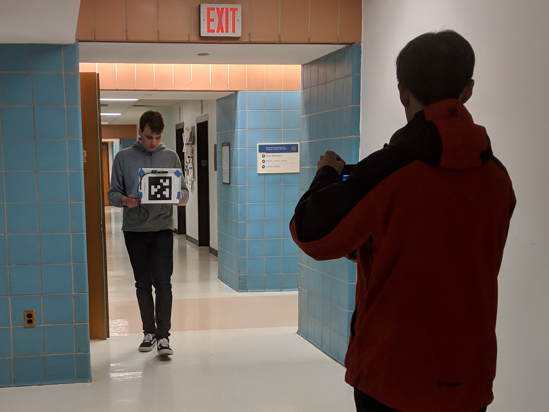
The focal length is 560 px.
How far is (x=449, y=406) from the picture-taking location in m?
1.16

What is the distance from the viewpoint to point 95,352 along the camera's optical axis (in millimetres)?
3880

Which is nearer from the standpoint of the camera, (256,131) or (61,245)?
(61,245)

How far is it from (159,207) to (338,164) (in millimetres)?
2424

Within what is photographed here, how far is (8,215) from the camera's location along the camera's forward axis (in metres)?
3.15

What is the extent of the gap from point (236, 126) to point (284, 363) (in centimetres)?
285

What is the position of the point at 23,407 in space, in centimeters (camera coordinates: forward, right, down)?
(294, -133, 106)

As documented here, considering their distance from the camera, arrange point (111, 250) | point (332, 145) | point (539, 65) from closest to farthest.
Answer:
point (539, 65), point (332, 145), point (111, 250)

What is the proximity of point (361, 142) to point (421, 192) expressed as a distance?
2401mm

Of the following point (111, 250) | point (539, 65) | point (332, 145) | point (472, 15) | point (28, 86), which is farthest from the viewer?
point (111, 250)

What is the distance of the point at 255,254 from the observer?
587 cm

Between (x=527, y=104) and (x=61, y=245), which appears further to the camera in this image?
(x=61, y=245)

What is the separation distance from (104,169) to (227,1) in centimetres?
1961

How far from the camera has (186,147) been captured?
998 cm

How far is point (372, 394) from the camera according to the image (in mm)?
1190

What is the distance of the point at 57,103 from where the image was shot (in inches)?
123

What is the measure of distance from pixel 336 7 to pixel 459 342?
108 inches

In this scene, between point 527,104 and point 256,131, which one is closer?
point 527,104

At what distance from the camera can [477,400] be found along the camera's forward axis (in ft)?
3.88

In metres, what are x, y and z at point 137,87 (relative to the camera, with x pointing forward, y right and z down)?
(5.59, -1.38, -1.19)

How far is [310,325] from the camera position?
4.15 metres

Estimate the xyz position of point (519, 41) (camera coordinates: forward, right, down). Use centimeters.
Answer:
(206, 91, -61)

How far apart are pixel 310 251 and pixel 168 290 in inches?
101
